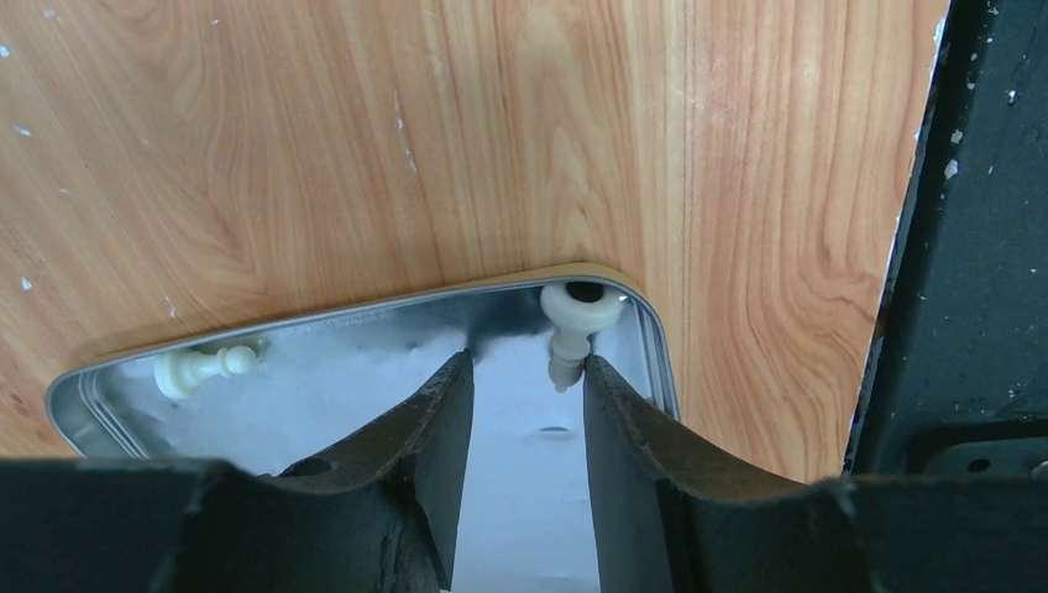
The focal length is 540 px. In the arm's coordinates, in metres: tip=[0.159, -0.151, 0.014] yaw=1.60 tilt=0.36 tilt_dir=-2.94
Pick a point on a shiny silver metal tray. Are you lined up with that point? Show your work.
Shiny silver metal tray: at (347, 358)
Going straight down, the gripper lands at: (530, 352)
Gap right in the image ≈ -0.054 m
Gap up in the image ≈ -0.004 m
Image right, in the arm's axes = (cos(yaw), sin(yaw)) = (cos(1.60), sin(1.60)) = (-0.029, 1.000)
Image up, in the arm's axes = (-sin(yaw), cos(yaw)) = (-1.000, -0.029)
Move = gap right * image right + gap up * image up = -0.054 * (-0.029, 1.000) + (-0.004) * (-1.000, -0.029) = (0.006, -0.054) m
Target = tip + move = (0.159, -0.151) + (0.006, -0.054) = (0.165, -0.205) m
Length of the move = sqrt(0.006^2 + (-0.054)^2) = 0.054 m
Lined up (within 0.02 m)? 0.054 >= 0.02, so no
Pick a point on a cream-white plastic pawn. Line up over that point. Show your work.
Cream-white plastic pawn: at (187, 367)
Going straight down, the gripper lands at: (530, 352)
Gap right in the image ≈ -0.096 m
Gap up in the image ≈ -0.002 m
Image right, in the arm's axes = (cos(yaw), sin(yaw)) = (cos(1.60), sin(1.60)) = (-0.029, 1.000)
Image up, in the arm's axes = (-sin(yaw), cos(yaw)) = (-1.000, -0.029)
Move = gap right * image right + gap up * image up = -0.096 * (-0.029, 1.000) + (-0.002) * (-1.000, -0.029) = (0.005, -0.096) m
Target = tip + move = (0.159, -0.151) + (0.005, -0.096) = (0.164, -0.247) m
Length of the move = sqrt(0.005^2 + (-0.096)^2) = 0.096 m
Lined up to begin with (within 0.02 m)? 0.096 >= 0.02, so no
